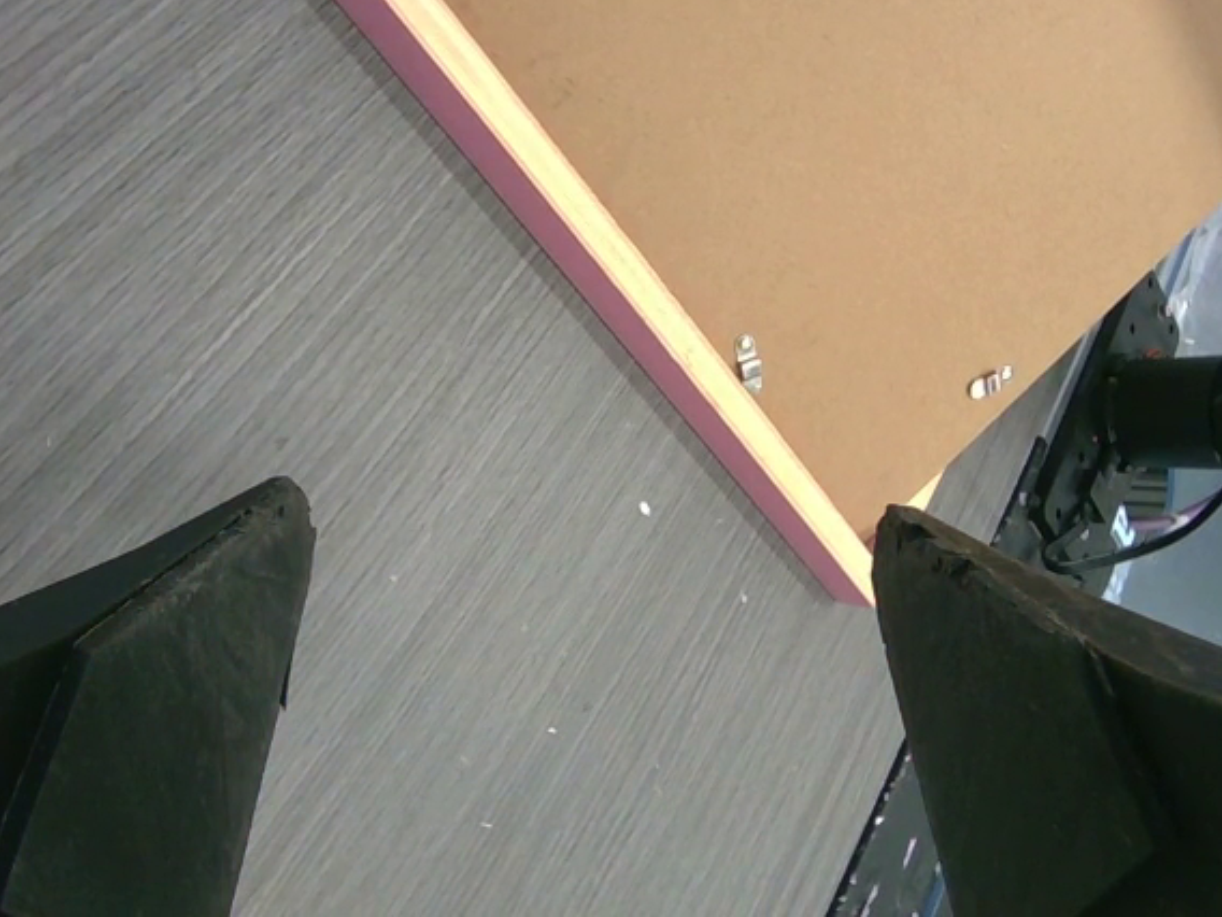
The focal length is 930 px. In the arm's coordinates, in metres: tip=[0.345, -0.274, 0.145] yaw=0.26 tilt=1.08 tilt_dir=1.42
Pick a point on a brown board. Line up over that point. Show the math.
Brown board: at (898, 104)
Spot straight below the gripper: (308, 497)
Offset right in the image ≈ 0.193 m
Offset up in the image ≈ 0.140 m
Image right, in the arm's axes = (cos(yaw), sin(yaw)) = (cos(0.26), sin(0.26)) = (0.966, 0.257)
Image up, in the arm's axes = (-sin(yaw), cos(yaw)) = (-0.257, 0.966)
Move = offset right · image right + offset up · image up = 0.193 · (0.966, 0.257) + 0.140 · (-0.257, 0.966) = (0.150, 0.185) m
New position = tip + move = (0.345, -0.274) + (0.150, 0.185) = (0.495, -0.089) m
Distance to move = √(0.150² + 0.185²) = 0.238 m
Lined up before the move (within 0.02 m)? 0.238 ≥ 0.02, so no
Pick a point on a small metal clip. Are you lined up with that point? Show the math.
Small metal clip: at (745, 341)
Spot straight below the gripper: (308, 497)
Offset right in the image ≈ 0.155 m
Offset up in the image ≈ 0.054 m
Image right, in the arm's axes = (cos(yaw), sin(yaw)) = (cos(0.26), sin(0.26)) = (0.966, 0.257)
Image up, in the arm's axes = (-sin(yaw), cos(yaw)) = (-0.257, 0.966)
Move = offset right · image right + offset up · image up = 0.155 · (0.966, 0.257) + 0.054 · (-0.257, 0.966) = (0.136, 0.092) m
New position = tip + move = (0.345, -0.274) + (0.136, 0.092) = (0.481, -0.182) m
Distance to move = √(0.136² + 0.092²) = 0.164 m
Lined up (within 0.02 m)? 0.164 ≥ 0.02, so no
